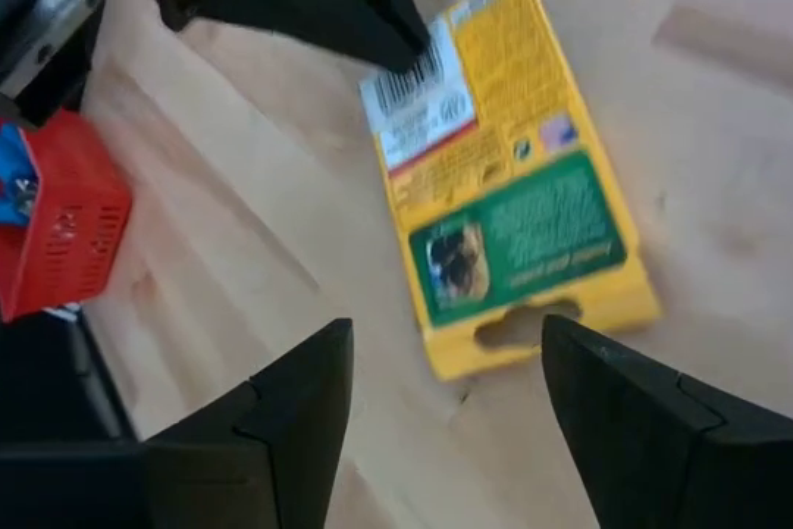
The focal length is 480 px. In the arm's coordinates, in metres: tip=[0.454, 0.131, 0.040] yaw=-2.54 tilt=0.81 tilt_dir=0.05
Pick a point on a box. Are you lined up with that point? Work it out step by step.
Box: pixel (520, 241)
Going straight down, the gripper lands at: (530, 330)
Gap right in the image ≈ -0.002 m
Gap up in the image ≈ 0.025 m
Image right, in the arm's axes = (cos(yaw), sin(yaw)) = (cos(-2.54), sin(-2.54)) = (-0.824, -0.566)
Image up, in the arm's axes = (-sin(yaw), cos(yaw)) = (0.566, -0.824)
Move = gap right × image right + gap up × image up = -0.002 × (-0.824, -0.566) + 0.025 × (0.566, -0.824) = (0.016, -0.019) m
New position = tip + move = (0.454, 0.131) + (0.016, -0.019) = (0.470, 0.112) m
Distance to move = √(0.016² + (-0.019)²) = 0.025 m
Lined up (within 0.02 m)? 0.025 ≥ 0.02, so no
